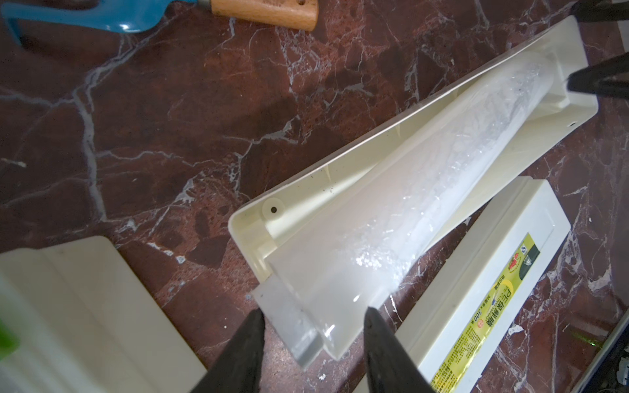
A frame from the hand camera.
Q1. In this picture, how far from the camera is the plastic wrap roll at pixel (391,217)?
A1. 10.9 cm

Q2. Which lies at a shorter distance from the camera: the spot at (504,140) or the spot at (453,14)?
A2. the spot at (504,140)

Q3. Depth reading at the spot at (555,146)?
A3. 30.0 cm

